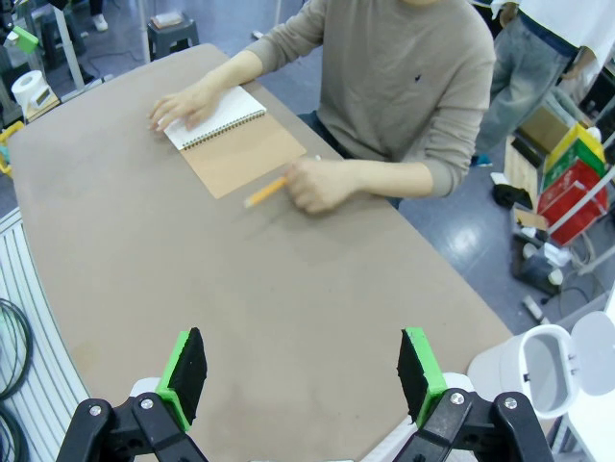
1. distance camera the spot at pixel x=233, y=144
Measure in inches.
26 in
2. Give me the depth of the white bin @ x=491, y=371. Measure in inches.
17 in
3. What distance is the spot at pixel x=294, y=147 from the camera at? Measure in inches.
26 in
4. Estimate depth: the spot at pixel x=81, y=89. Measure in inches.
72 in
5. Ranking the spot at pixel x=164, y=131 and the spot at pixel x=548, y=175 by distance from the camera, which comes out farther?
the spot at pixel x=548, y=175
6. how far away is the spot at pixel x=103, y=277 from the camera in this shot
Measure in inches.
19 in
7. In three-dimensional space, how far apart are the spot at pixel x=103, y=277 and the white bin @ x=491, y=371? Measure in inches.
23 in
